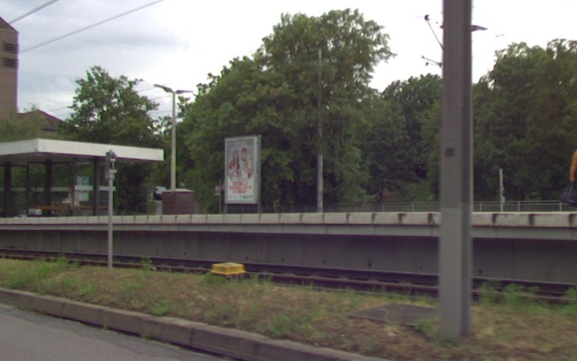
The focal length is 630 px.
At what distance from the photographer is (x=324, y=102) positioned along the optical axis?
4046 centimetres

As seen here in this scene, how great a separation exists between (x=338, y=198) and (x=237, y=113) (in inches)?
378

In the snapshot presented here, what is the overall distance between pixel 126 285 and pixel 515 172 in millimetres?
50080

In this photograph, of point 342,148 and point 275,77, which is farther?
point 342,148

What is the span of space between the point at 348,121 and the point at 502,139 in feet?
61.6

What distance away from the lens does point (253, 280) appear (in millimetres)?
9896

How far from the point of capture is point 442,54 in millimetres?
5446

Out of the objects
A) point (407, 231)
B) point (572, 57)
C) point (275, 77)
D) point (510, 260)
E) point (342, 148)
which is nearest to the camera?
point (510, 260)

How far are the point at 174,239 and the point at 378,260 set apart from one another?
6.60 meters

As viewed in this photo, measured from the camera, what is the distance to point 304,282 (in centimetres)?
941

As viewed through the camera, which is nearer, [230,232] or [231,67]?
[230,232]

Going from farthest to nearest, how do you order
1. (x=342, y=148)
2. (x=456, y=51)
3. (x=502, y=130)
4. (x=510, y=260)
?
(x=502, y=130)
(x=342, y=148)
(x=510, y=260)
(x=456, y=51)

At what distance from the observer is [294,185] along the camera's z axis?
4704 centimetres

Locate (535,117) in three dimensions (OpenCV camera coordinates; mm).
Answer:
(21566, -5344, 53309)

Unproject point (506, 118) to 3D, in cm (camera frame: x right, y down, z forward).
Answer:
(1928, -532, 5419)

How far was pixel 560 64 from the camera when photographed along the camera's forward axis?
1967 inches

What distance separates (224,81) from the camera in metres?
45.6

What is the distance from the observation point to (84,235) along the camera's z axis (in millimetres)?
19849

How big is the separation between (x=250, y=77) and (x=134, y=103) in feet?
88.0

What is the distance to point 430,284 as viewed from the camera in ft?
31.2

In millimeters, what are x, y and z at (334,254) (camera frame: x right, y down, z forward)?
(967, 1473, 12764)

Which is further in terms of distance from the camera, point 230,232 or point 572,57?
point 572,57

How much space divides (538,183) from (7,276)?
46.6m
